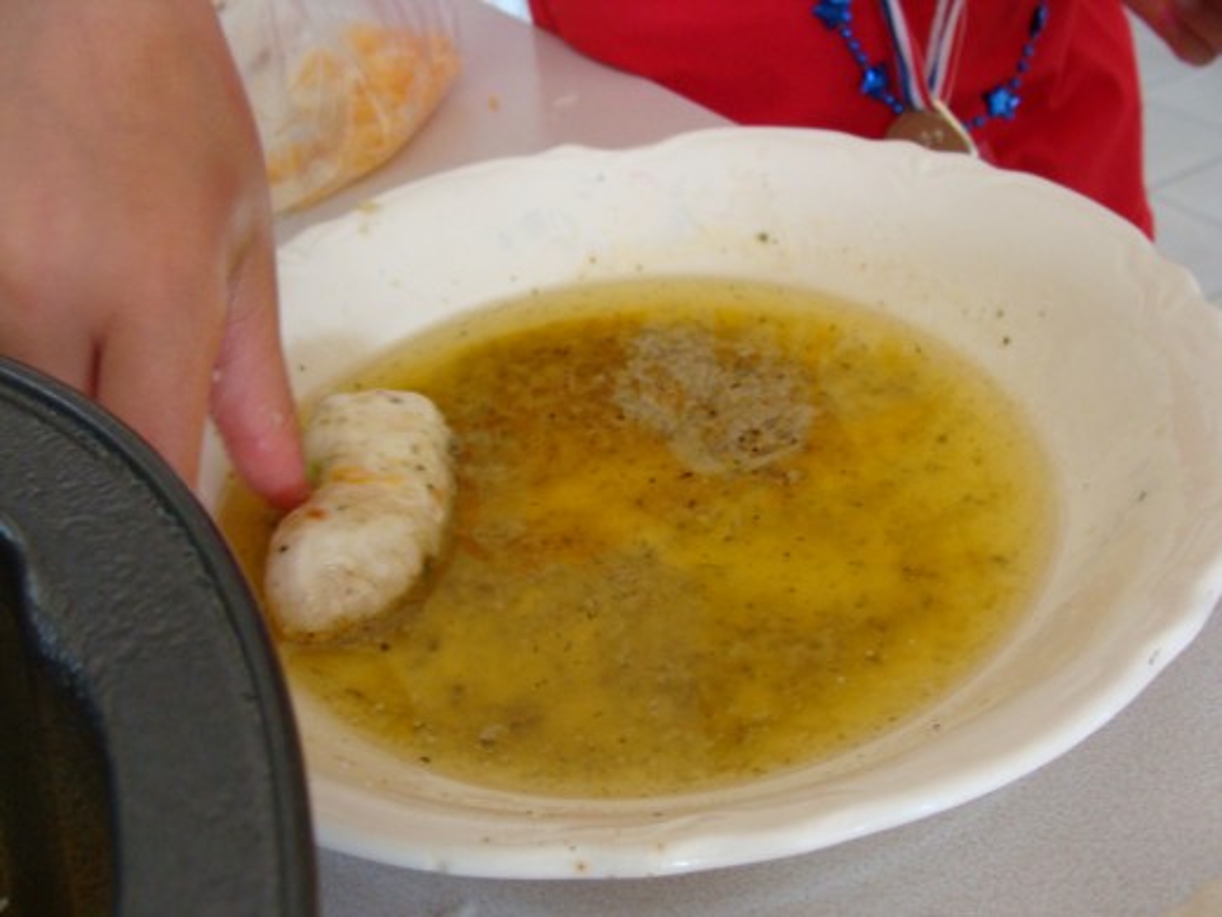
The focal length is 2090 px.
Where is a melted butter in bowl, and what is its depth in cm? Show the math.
Pixel: (687, 541)
Opposite edges: (285, 647), (1046, 464)
Apparent size = sqrt((1046 - 285)^2 + (647 - 464)^2) = 783 px
True size ≈ 16.5 cm
Distance = focal length * true size / apparent size = 2090 * 16.5 / 783 = 44.0 cm
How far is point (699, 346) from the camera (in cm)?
50.5
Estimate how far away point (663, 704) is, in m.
0.40
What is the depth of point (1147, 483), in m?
0.40
